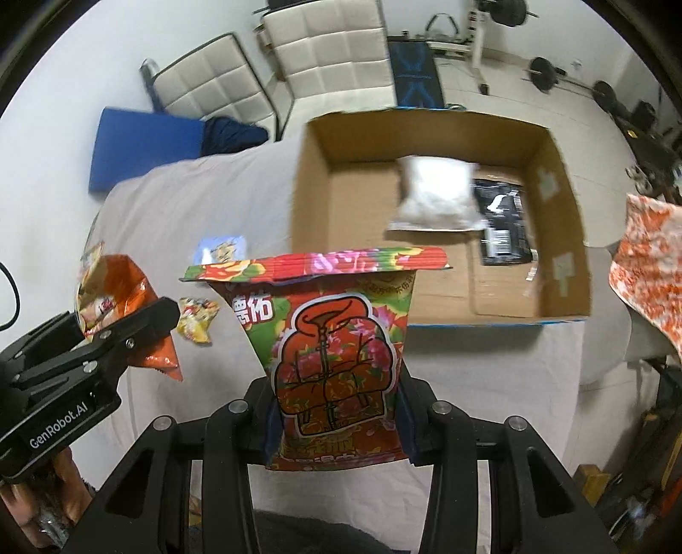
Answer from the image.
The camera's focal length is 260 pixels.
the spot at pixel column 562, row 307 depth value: 24 cm
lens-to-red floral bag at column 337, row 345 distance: 9 cm
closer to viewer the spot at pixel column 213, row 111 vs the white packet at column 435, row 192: the white packet at column 435, row 192
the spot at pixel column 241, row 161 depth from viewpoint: 44 cm
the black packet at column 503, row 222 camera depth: 30 cm
